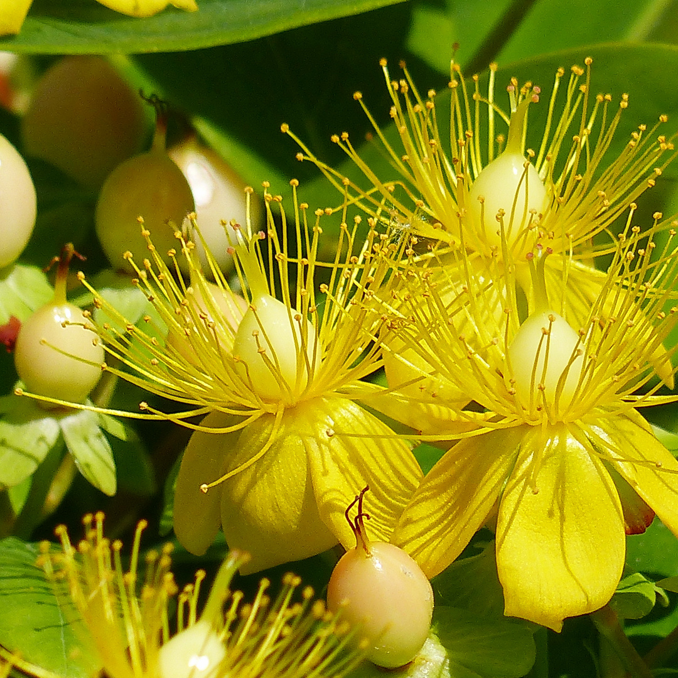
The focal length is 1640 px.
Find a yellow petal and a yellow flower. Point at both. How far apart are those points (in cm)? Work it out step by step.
Yellow petal: pixel (558, 531), depth ~ 12.0 cm
Yellow flower: pixel (555, 423), depth ~ 12.6 cm
Offset in the image plane ~ 0.8 cm
Depth offset = 12.6 - 12.0 = 0.6 cm
Straight-line distance = sqrt(offset in the image plane**2 + depth offset**2) = sqrt(0.8**2 + 0.6**2) = 1.0 cm
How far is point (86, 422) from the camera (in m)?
0.139
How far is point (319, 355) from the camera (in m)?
0.131
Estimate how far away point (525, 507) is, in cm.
12.1
